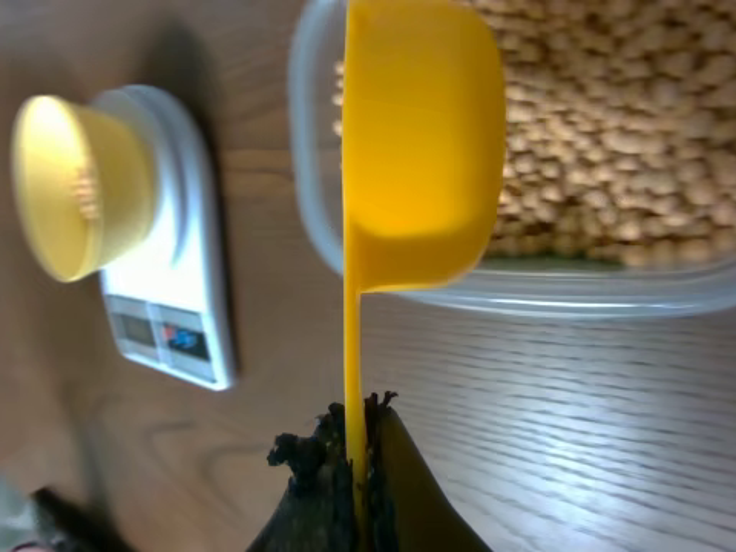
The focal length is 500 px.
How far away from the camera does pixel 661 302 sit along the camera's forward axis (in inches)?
4.94

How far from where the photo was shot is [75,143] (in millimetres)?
343

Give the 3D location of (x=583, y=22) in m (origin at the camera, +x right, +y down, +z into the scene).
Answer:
(0.066, -0.077, 0.153)

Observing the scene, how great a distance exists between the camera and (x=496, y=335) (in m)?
0.236

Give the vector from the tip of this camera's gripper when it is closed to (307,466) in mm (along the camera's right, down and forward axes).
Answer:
(-5, -5, -19)

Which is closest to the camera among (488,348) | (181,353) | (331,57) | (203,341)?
(331,57)

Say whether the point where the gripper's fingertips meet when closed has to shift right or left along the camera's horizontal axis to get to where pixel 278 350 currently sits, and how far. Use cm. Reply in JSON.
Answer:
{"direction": "left", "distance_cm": 5.5}

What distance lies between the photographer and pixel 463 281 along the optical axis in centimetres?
16.4

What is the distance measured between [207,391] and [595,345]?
0.294 meters

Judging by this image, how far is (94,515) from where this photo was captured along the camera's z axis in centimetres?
59.2

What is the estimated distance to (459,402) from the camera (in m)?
0.253

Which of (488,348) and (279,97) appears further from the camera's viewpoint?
(279,97)

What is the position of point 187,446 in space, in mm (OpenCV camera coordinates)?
(-157, 149, 426)

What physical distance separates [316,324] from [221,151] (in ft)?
0.443

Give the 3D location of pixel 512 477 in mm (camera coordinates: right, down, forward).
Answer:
(70, 97, 242)

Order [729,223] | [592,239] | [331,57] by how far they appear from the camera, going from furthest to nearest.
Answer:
[331,57], [592,239], [729,223]

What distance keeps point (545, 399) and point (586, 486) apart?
4.1 centimetres

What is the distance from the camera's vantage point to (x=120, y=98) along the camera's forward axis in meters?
0.327

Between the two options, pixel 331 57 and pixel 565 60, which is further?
pixel 331 57

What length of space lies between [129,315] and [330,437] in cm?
37.9

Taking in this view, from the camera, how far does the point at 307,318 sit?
30.8 cm

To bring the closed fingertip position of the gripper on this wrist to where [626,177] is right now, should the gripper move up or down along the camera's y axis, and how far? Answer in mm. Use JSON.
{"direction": "up", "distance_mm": 63}

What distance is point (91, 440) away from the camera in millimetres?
560

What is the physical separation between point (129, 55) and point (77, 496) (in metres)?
0.548

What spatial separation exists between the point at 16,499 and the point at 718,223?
4.263ft

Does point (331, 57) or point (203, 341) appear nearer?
point (331, 57)

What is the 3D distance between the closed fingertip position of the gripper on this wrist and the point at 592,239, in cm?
10.4
